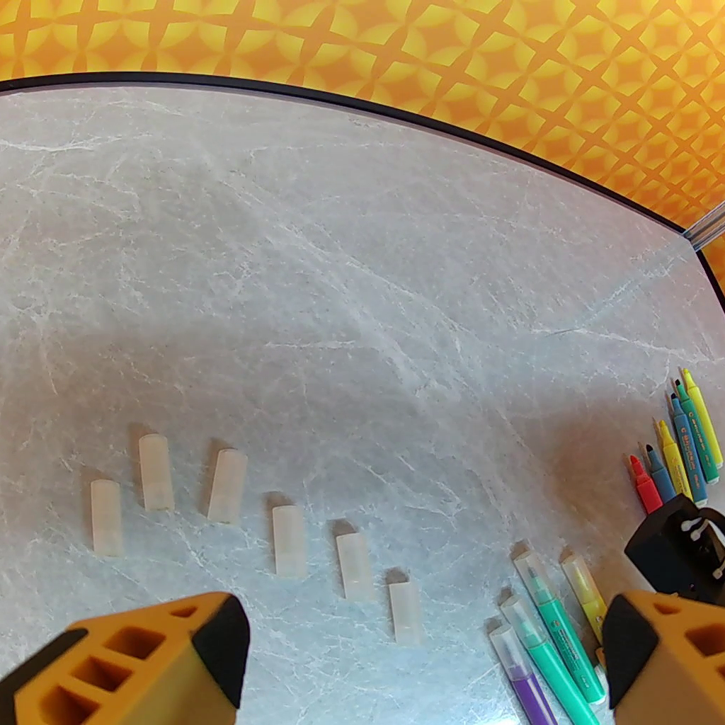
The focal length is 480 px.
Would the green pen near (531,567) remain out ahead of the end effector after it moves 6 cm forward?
Yes.
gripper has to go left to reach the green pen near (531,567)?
No.
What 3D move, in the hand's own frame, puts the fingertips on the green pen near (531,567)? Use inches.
3.3 to the right, 5.9 down and 5.1 forward
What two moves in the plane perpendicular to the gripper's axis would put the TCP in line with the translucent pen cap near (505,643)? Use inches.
2.5 to the right and 6.7 down
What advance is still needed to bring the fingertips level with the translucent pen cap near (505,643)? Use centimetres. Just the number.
8.7
